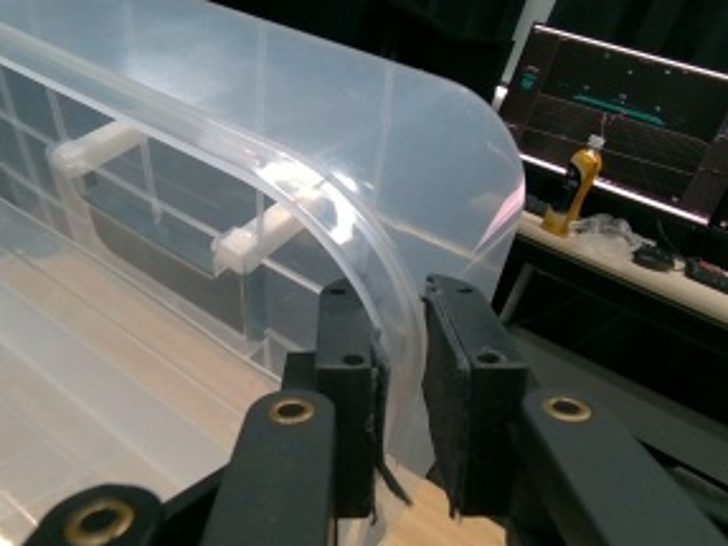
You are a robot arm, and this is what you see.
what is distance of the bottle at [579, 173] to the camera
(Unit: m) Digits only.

1.20

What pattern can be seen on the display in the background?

It shows a grid of thin lines on a dark background.

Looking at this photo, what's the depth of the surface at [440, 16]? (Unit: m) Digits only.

1.78

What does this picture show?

A black gripper has its two jaws on either side of the edge of a clear plastic container, with a desk holding a bottle and a screen in the background.

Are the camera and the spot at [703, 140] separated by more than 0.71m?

yep

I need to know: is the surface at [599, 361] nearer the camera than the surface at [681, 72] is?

nope

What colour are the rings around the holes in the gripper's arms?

Brass or gold

